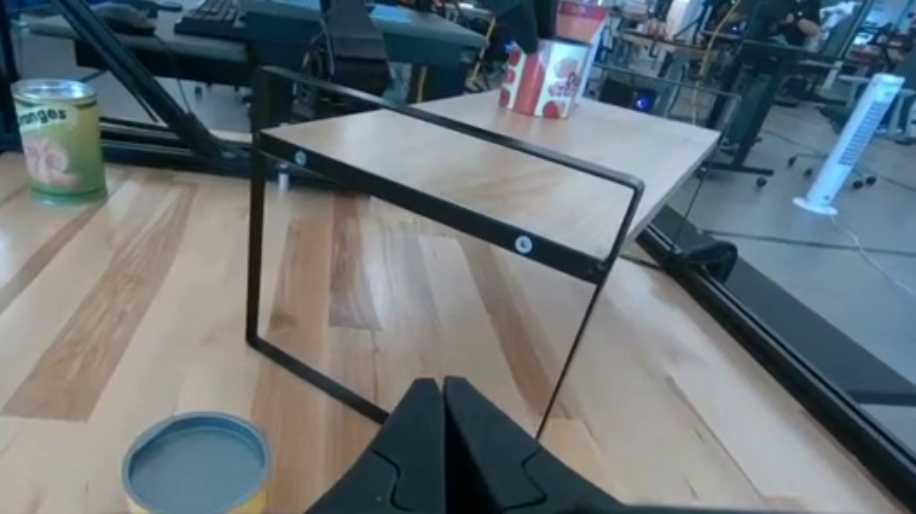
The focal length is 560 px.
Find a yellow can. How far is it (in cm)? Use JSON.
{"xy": [194, 471], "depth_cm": 25.8}
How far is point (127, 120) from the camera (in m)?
0.714
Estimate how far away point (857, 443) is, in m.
0.377
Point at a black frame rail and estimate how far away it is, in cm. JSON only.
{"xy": [591, 269], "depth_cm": 23.3}
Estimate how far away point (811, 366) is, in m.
0.437
